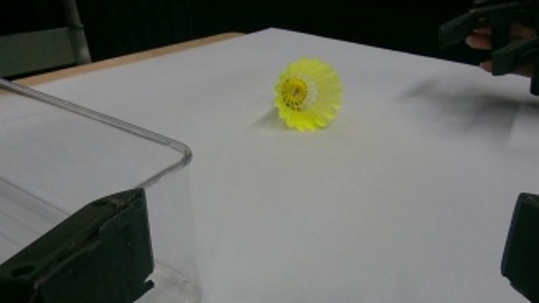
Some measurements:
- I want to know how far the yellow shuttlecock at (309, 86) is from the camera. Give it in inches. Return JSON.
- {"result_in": 13.0}
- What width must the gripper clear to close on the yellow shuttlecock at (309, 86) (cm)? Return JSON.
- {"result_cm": 6.2}
